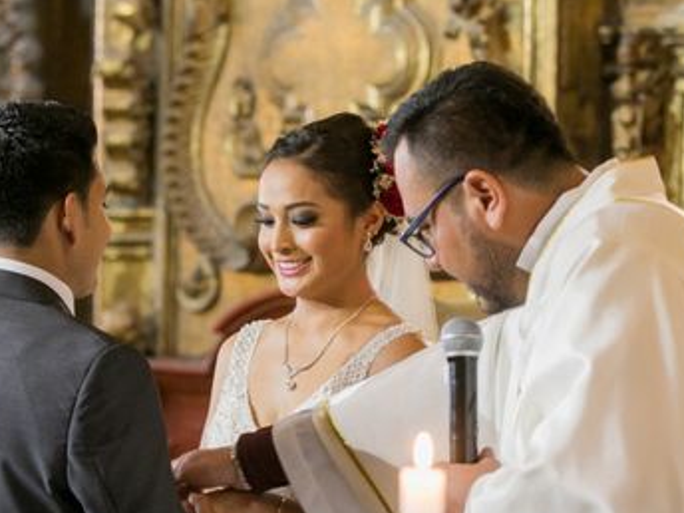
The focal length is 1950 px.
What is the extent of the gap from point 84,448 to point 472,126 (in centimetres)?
68

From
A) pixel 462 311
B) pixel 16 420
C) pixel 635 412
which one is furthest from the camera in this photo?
pixel 462 311

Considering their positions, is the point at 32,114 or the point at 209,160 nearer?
the point at 32,114

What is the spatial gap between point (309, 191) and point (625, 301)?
4.07 ft

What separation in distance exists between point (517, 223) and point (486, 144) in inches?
4.4

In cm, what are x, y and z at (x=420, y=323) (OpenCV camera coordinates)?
(16, 14, 395)

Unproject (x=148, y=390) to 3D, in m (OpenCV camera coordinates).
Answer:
(-0.27, 0.19, 2.71)

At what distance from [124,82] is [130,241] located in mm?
537

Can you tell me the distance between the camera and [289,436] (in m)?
3.06

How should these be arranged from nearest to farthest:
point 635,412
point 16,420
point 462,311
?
point 635,412 → point 16,420 → point 462,311

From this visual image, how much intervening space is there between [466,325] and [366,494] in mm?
937

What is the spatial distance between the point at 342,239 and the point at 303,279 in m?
0.10

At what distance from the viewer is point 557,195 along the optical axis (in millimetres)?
2531

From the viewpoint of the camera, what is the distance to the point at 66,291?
2.85 m

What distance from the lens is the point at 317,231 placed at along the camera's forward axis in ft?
11.3

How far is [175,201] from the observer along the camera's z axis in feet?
21.4

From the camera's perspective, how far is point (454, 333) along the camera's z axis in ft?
6.99

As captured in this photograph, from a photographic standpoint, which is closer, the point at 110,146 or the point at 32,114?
the point at 32,114

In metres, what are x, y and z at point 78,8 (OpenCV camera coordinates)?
(-0.98, -0.92, 7.37)

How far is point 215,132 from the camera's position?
21.3ft

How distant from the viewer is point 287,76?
636 centimetres

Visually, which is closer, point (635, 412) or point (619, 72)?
point (635, 412)

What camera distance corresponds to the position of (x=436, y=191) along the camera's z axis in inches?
100
